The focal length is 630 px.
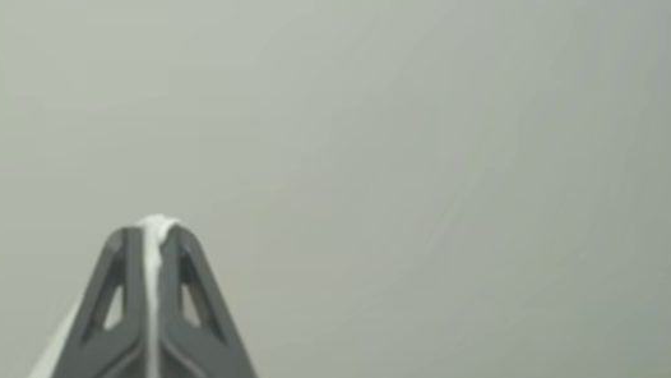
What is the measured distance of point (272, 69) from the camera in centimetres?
53.6

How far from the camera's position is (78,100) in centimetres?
53.5

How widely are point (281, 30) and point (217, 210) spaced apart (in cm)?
16.6

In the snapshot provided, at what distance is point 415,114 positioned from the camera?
54.8 centimetres

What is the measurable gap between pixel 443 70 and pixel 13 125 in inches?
15.08

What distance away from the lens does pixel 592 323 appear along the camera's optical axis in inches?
22.93

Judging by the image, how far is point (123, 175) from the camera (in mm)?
550

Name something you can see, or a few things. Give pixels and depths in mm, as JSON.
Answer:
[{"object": "pale wall panel", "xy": [309, 84], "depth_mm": 540}]

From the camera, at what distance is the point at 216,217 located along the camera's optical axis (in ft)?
1.838

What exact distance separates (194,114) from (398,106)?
0.562ft

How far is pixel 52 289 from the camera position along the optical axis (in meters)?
0.570

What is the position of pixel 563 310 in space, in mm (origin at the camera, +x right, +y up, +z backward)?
(184, -102, -580)

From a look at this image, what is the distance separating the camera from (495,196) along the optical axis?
1.845 feet

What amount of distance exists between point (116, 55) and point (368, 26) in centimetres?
21.5

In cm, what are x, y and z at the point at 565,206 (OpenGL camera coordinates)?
(18.0, -1.4, -56.6)
